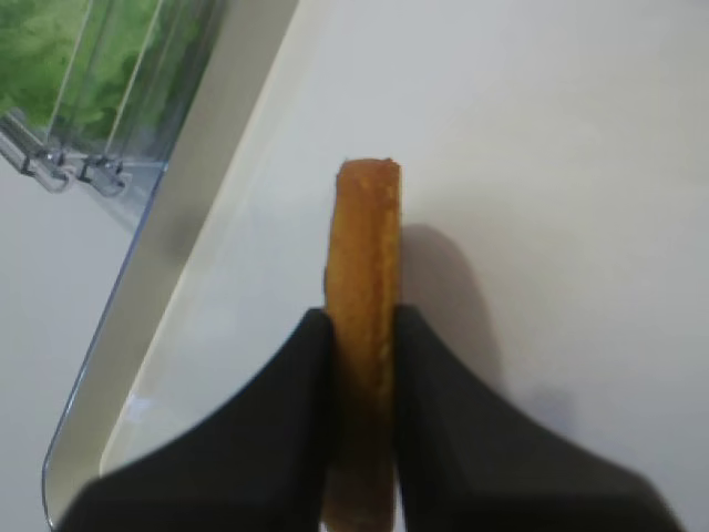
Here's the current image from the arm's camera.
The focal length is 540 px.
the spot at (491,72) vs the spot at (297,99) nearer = spot at (491,72)
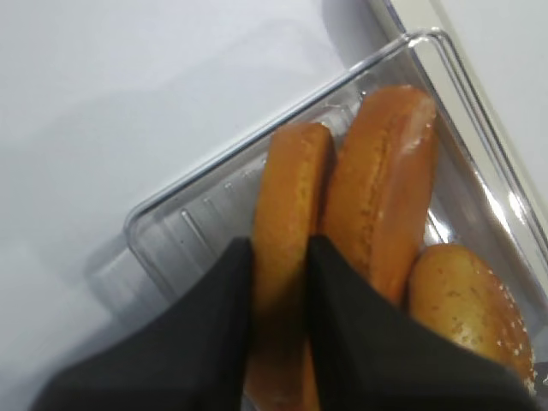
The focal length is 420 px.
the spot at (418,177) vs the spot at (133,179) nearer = spot at (418,177)
